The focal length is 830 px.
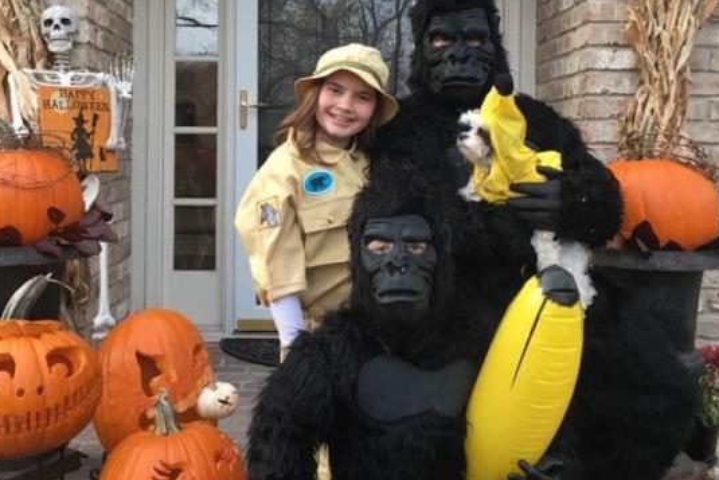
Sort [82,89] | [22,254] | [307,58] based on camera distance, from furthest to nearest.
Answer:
[307,58] → [82,89] → [22,254]

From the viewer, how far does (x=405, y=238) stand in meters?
1.57

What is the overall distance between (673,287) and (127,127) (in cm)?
263

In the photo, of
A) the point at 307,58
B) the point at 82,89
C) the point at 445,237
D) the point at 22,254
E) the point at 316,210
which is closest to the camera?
the point at 445,237

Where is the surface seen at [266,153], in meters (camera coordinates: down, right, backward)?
(-0.47, -0.51, -4.51)

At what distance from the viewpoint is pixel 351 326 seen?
5.50 feet

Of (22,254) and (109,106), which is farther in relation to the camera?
(109,106)

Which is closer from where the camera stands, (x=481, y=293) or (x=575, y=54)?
(x=481, y=293)

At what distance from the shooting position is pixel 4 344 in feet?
7.34

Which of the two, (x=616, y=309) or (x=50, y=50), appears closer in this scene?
(x=616, y=309)

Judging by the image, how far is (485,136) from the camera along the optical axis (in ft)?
5.28

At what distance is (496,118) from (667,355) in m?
0.64

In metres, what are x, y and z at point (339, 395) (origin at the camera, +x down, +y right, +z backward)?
(0.30, -0.04, -1.63)

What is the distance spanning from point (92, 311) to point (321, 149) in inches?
69.3

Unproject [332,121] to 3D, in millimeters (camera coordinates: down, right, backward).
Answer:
(-300, -68, -2095)

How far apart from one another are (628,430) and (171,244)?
3226 mm

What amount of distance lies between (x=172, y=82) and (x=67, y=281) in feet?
5.15

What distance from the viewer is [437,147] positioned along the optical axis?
1849mm

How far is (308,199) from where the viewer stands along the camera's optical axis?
2.12 metres

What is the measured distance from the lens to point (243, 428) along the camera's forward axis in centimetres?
336

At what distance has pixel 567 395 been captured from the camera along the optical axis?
1.57m

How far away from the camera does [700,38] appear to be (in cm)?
348

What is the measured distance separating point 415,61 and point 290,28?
258cm
